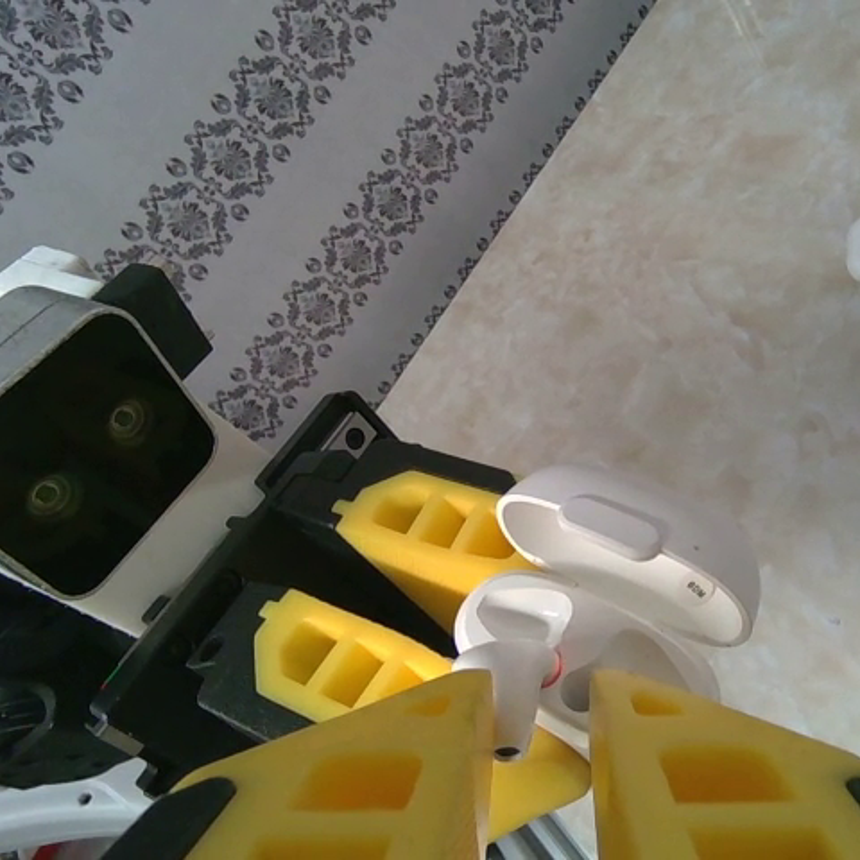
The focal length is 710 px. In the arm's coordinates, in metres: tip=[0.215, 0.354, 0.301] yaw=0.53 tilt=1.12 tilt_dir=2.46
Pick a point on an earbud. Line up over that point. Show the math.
Earbud: at (524, 667)
Going straight down, the gripper lands at: (545, 704)
Offset right in the image ≈ -0.005 m
Offset up in the image ≈ 0.006 m
Image right, in the arm's axes = (cos(yaw), sin(yaw)) = (cos(0.53), sin(0.53)) = (0.863, 0.506)
Image up, in the arm's axes = (-sin(yaw), cos(yaw)) = (-0.506, 0.863)
Move = offset right · image right + offset up · image up = -0.005 · (0.863, 0.506) + 0.006 · (-0.506, 0.863) = (-0.007, 0.003) m
Target = tip + move = (0.215, 0.354) + (-0.007, 0.003) = (0.208, 0.357) m
Length of the move = √((-0.007)² + 0.003²) = 0.008 m
Lined up before the move (within 0.02 m)? 0.008 < 0.02, so yes
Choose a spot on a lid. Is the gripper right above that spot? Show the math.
Lid: at (651, 550)
Going straight down, the gripper lands at: (545, 704)
Offset right in the image ≈ 0.014 m
Offset up in the image ≈ 0.021 m
Image right, in the arm's axes = (cos(yaw), sin(yaw)) = (cos(0.53), sin(0.53)) = (0.863, 0.506)
Image up, in the arm's axes = (-sin(yaw), cos(yaw)) = (-0.506, 0.863)
Move = offset right · image right + offset up · image up = 0.014 · (0.863, 0.506) + 0.021 · (-0.506, 0.863) = (0.001, 0.025) m
Target = tip + move = (0.215, 0.354) + (0.001, 0.025) = (0.216, 0.379) m
Length of the move = √(0.001² + 0.025²) = 0.025 m
Lined up (within 0.02 m)? 0.025 ≥ 0.02, so no
